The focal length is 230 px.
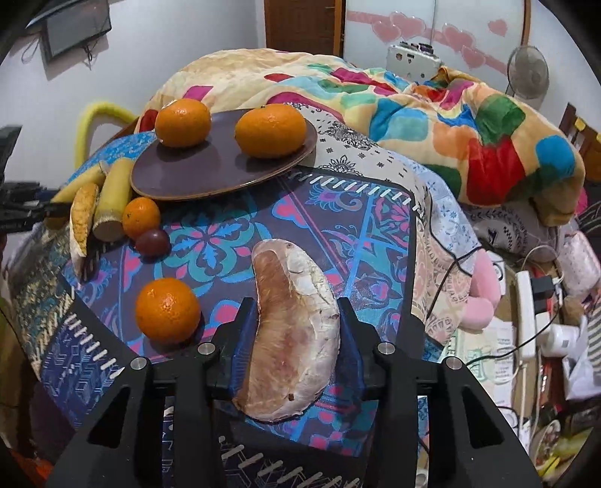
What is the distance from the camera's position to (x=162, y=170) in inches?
8.09

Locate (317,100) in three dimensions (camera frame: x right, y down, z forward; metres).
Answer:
(0.045, -0.282, 0.375)

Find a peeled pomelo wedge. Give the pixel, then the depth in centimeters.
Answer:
(296,330), 9.8 centimeters

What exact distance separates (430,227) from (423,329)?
25.2cm

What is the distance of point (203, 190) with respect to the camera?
0.573 ft

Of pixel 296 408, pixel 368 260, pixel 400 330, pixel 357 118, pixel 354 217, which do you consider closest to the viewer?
pixel 296 408

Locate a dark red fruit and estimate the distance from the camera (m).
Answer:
[152,242], 0.137 m

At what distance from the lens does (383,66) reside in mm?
1276

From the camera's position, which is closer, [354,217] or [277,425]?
[277,425]

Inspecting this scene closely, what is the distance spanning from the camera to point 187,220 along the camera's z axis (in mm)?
167

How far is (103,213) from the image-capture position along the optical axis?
0.14m

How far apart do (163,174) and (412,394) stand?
25.3 cm

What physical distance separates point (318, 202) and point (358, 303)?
0.09 meters

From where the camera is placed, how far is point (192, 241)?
155mm

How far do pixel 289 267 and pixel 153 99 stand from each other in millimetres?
794

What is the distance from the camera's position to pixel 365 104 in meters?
0.38

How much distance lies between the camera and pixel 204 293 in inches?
5.19

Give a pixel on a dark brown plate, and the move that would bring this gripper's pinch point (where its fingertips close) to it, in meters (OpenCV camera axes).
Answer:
(210, 176), offset (-0.076, -0.101, 0.064)

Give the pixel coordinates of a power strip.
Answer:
[526,311]

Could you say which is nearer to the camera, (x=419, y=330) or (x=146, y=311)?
(x=146, y=311)

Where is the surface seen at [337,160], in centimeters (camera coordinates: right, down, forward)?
(4.1, -8.3, 20.6)
